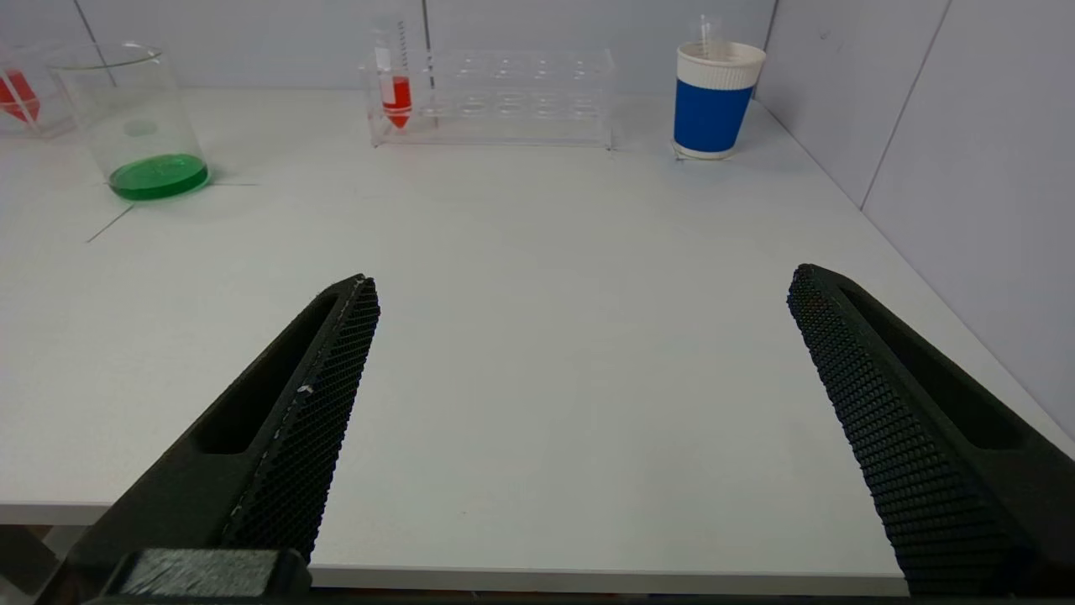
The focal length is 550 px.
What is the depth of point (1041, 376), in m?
0.288
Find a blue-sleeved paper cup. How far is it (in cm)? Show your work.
Pixel: (715, 86)
Endpoints: (716, 159), (721, 60)
Span in pixels = sqrt((721 - 716)^2 + (159 - 60)^2) = 99 px
True span: about 8.9 cm
Distance from the camera = focal length * true span / span in pixels = 550 * 8.9 / 99 = 49.4 cm
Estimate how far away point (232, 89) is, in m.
0.674
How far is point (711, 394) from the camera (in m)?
0.290
